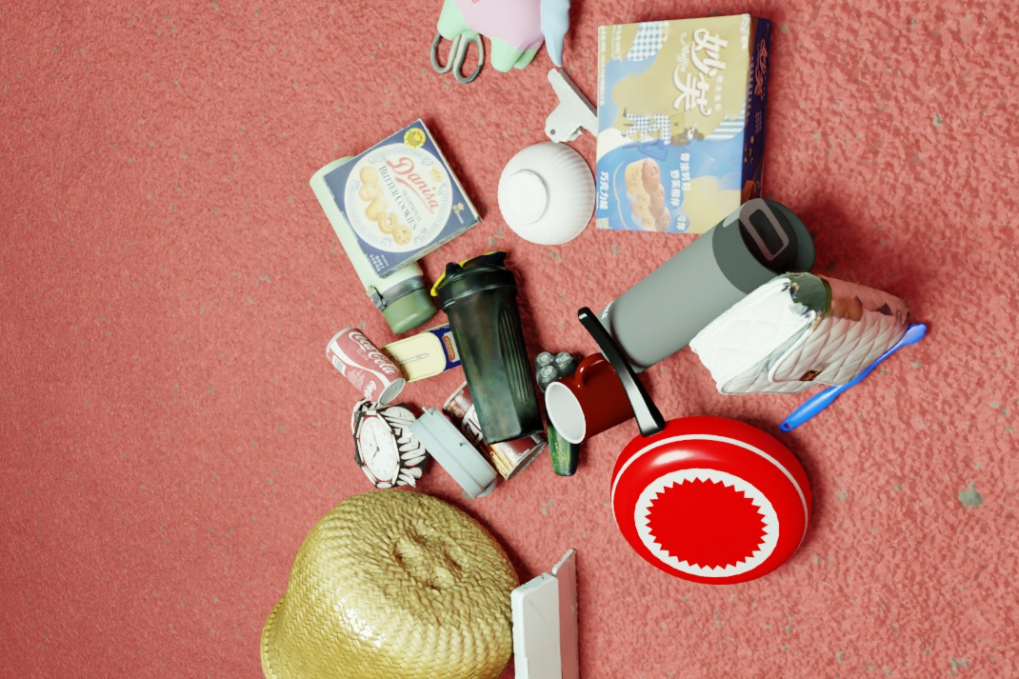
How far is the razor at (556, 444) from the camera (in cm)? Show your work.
Edges: (557, 352), (560, 475)
Physical span across the line of sight ≈ 14.6 cm
Span in pixels = √((560 − 557)² + (475 − 352)²) = 123 px
Focal length ≈ 870 px
Depth = focal length × physical span / span in pixels = 870 × 14.6 / 123 = 103.3 cm
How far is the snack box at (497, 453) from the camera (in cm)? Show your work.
Edges: (455, 390), (529, 464)
Physical span across the line of sight ≈ 13.1 cm
Span in pixels = √((529 − 455)² + (464 − 390)²) = 105 px
Depth = focal length × physical span / span in pixels = 870 × 13.1 / 105 = 108.5 cm
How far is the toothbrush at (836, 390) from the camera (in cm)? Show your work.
Edges: (780, 430), (926, 324)
Physical span across the line of sight ≈ 17.9 cm
Span in pixels = √((926 − 780)² + (430 − 324)²) = 180 px
Depth = focal length × physical span / span in pixels = 870 × 17.9 / 180 = 86.5 cm
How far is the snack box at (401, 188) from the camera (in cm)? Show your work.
Edges: (371, 147), (432, 251)
Physical span across the line of sight ≈ 14.8 cm
Span in pixels = √((432 − 371)² + (251 − 147)²) = 121 px
Depth = focal length × physical span / span in pixels = 870 × 14.8 / 121 = 106.4 cm
